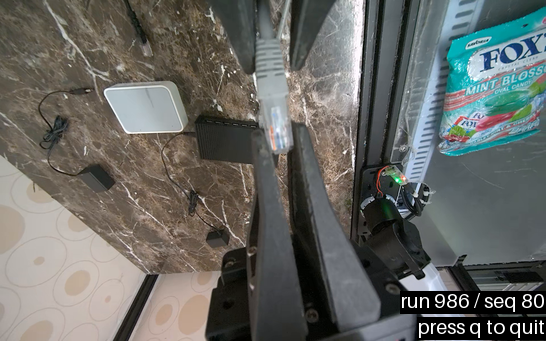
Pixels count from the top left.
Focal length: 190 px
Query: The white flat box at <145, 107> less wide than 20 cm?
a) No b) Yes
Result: b)
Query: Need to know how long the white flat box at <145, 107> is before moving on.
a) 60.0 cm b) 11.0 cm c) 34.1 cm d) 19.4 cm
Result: b)
